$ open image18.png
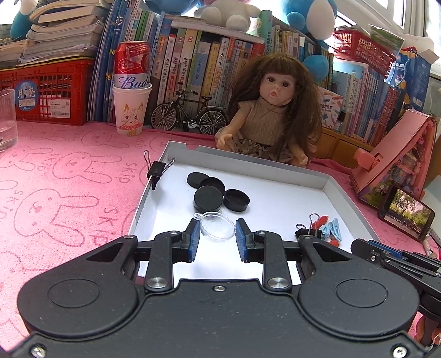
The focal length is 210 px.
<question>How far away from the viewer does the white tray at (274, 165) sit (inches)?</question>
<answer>Approx. 13.1 in</answer>
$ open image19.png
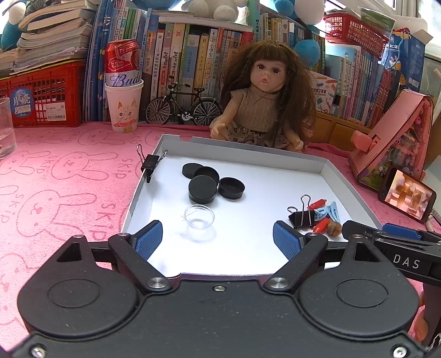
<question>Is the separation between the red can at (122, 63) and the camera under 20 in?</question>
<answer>Yes</answer>
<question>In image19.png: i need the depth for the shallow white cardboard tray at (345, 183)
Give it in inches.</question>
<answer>Approx. 11.5 in</answer>
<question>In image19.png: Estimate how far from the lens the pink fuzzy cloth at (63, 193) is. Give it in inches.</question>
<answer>Approx. 7.9 in</answer>
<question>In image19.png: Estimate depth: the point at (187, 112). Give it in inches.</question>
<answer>Approx. 17.2 in</answer>
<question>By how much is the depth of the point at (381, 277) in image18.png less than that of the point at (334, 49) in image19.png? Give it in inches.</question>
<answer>16.4 in</answer>
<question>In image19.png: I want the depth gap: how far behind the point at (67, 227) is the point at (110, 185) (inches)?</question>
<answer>Approx. 2.8 in</answer>
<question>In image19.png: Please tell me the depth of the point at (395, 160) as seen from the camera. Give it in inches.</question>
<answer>Approx. 12.7 in</answer>
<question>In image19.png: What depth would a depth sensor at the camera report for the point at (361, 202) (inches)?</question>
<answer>Approx. 9.9 in</answer>
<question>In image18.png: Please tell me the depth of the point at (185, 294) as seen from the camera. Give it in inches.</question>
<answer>Approx. 2.2 in</answer>
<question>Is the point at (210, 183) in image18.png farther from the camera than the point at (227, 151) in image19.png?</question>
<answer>No</answer>
